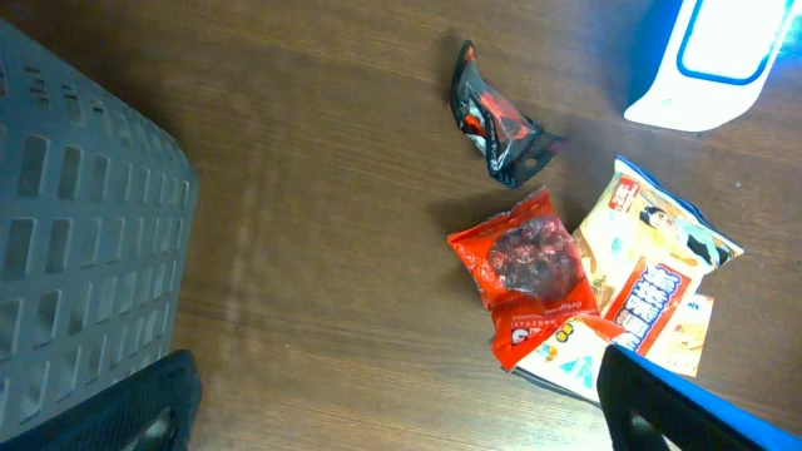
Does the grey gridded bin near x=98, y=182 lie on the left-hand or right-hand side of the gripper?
Left.

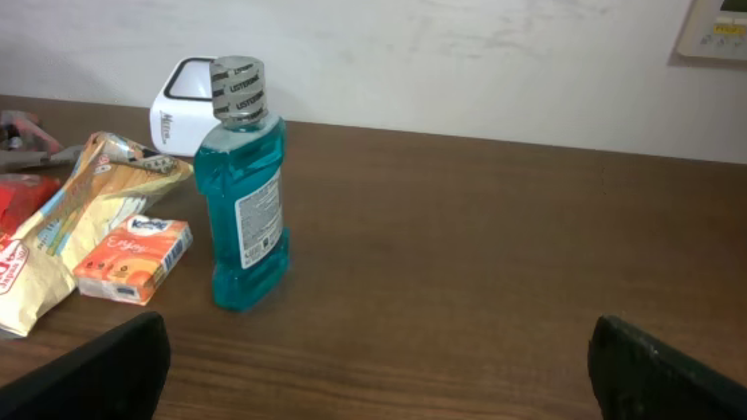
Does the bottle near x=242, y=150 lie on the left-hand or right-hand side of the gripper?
Left.

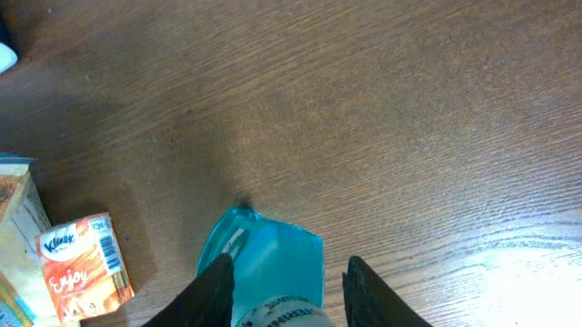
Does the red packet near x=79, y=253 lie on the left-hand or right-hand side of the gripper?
Left.

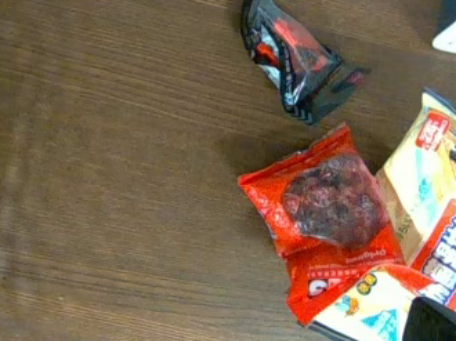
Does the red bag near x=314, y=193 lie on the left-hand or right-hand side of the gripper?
Right.

